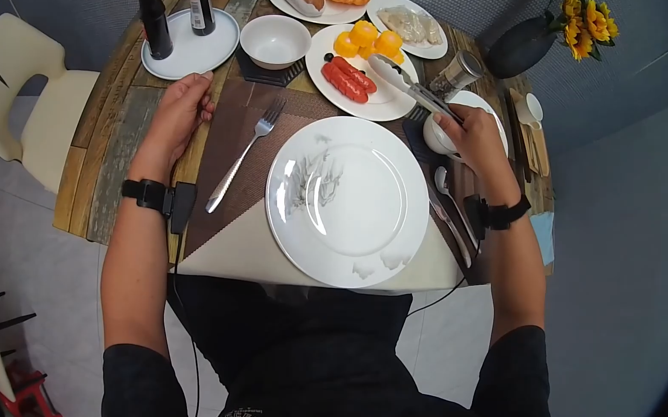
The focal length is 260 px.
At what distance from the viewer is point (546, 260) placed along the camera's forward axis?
0.55 m

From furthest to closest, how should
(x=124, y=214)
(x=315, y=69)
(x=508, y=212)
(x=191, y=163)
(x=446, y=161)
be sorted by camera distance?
(x=446, y=161) → (x=315, y=69) → (x=191, y=163) → (x=508, y=212) → (x=124, y=214)

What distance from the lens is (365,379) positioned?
12.09 inches

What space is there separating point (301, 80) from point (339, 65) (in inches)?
2.78

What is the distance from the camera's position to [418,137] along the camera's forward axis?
45.5 centimetres

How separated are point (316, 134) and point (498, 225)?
30.2cm

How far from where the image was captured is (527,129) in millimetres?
597

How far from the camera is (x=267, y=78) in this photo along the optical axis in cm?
39.1

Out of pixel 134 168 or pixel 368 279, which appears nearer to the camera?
pixel 134 168

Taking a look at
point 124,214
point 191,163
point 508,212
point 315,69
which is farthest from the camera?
point 315,69

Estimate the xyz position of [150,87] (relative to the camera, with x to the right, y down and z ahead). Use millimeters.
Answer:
(-304, -197, 326)

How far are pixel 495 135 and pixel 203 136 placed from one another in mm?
425

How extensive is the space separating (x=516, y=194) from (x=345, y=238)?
0.833 ft

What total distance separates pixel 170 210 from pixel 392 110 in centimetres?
38.6

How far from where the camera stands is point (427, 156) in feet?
1.48

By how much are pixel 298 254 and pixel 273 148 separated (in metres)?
0.15

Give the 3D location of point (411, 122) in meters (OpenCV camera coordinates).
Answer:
(0.147, -0.159, 0.462)

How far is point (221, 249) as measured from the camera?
32.9 cm

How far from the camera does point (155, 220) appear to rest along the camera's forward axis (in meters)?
0.26

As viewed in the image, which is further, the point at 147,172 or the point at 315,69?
the point at 315,69

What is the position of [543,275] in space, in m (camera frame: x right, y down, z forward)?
(0.323, 0.110, 0.300)

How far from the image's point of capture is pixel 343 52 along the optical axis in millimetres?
417
